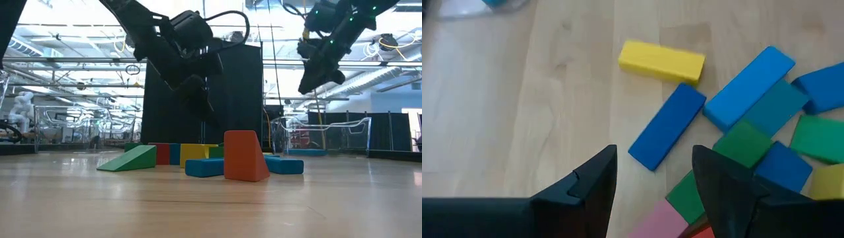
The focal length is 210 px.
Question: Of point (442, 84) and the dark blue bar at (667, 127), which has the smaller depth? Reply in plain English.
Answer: Of the dark blue bar at (667, 127) and point (442, 84), the one nearer the lens is the dark blue bar at (667, 127).

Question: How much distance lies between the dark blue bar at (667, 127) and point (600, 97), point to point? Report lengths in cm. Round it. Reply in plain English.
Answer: Taking depth into account, the dark blue bar at (667, 127) and point (600, 97) are 7 cm apart.

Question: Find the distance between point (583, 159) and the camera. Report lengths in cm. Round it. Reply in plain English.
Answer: The distance between the camera and point (583, 159) comes out to 18 cm.

